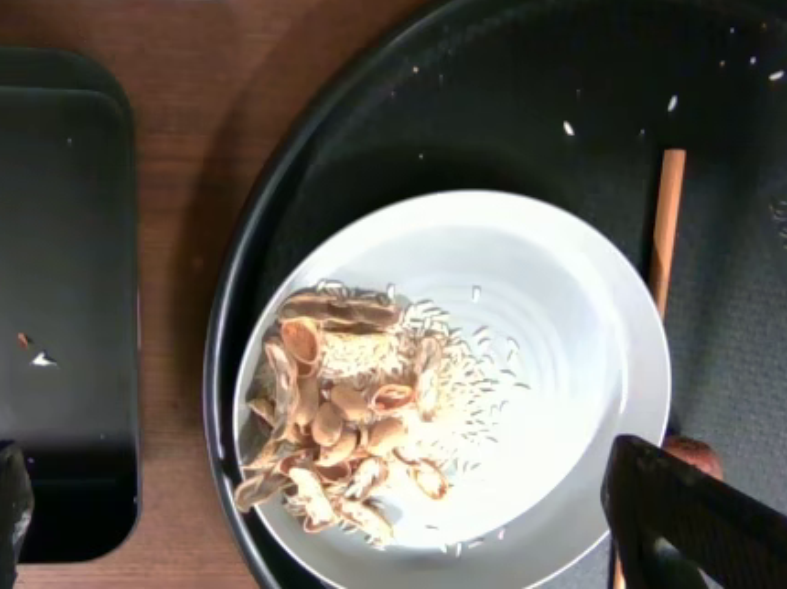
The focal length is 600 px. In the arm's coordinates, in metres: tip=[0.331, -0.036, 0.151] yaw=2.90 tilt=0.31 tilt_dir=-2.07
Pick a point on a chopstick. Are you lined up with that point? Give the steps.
Chopstick: at (676, 156)
Going straight down, the gripper lands at: (291, 291)
Offset right in the picture: about 0.167 m
Offset up in the picture: about 0.055 m
Picture right, in the arm's axes = (cos(yaw), sin(yaw)) = (cos(2.90), sin(2.90)) = (-0.971, 0.239)
Picture up, in the arm's axes = (-sin(yaw), cos(yaw)) = (-0.239, -0.971)
Move = offset right * picture right + offset up * picture up = 0.167 * (-0.971, 0.239) + 0.055 * (-0.239, -0.971) = (-0.175, -0.013) m
Goal = tip + move = (0.331, -0.036) + (-0.175, -0.013) = (0.156, -0.049) m
Distance to move = sqrt((-0.175)^2 + (-0.013)^2) = 0.175 m
Lined up (within 0.02 m)? 0.175 >= 0.02, so no
